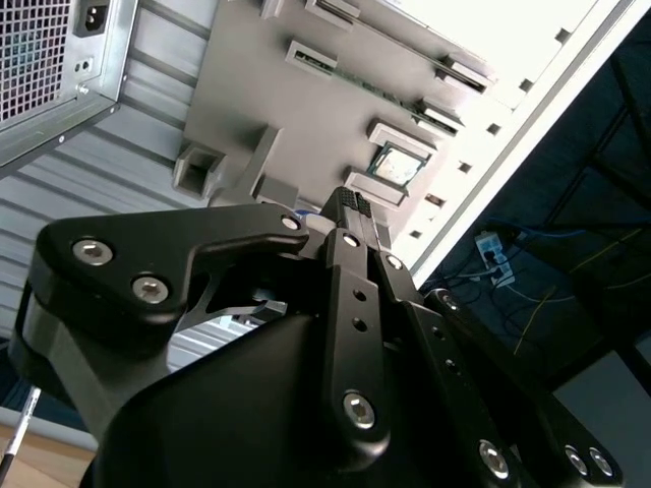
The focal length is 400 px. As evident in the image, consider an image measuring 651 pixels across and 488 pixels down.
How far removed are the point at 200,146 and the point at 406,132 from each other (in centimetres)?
17.7

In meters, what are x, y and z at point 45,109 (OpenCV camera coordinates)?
(-0.186, -0.088, 0.264)

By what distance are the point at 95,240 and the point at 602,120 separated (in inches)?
53.61

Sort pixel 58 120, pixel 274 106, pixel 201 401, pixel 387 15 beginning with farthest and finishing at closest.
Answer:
pixel 274 106 > pixel 387 15 > pixel 58 120 > pixel 201 401

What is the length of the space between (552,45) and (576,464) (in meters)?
0.32

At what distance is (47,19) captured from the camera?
0.23m

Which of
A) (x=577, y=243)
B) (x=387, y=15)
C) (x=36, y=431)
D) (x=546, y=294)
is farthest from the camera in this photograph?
(x=546, y=294)

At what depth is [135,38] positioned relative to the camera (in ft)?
1.02

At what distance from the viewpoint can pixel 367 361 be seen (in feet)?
0.25

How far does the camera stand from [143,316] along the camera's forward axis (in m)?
0.07

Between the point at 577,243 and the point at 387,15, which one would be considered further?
the point at 577,243

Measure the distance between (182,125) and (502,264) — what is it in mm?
1273

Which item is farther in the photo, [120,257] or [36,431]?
[36,431]

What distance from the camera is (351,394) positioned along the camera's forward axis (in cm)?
6.8

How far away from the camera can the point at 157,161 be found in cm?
36.9

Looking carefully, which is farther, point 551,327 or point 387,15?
point 551,327

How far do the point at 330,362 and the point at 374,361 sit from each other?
0.034 feet

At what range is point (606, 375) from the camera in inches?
61.33

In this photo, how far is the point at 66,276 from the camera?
2.58 inches

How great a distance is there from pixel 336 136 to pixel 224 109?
96 millimetres

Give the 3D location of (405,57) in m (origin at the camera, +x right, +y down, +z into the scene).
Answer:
(0.062, -0.141, 0.306)

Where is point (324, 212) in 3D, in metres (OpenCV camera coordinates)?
(0.000, -0.012, 0.164)

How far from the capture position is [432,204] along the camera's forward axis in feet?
1.25
